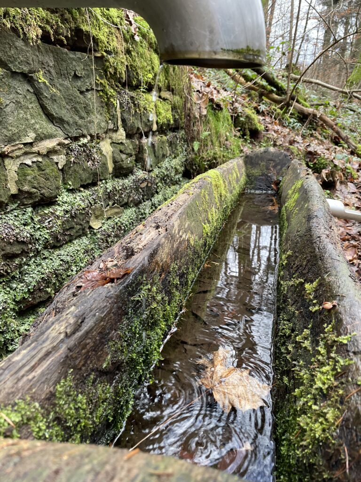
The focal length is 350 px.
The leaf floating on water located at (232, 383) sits 0.578 m from the camera.
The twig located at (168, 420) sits 0.522 m from the camera.
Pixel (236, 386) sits 0.574 m from the camera.
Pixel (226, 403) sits 0.547 m from the camera.
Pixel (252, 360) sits 0.635 m from the camera.
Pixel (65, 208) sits 0.814 m from the camera.
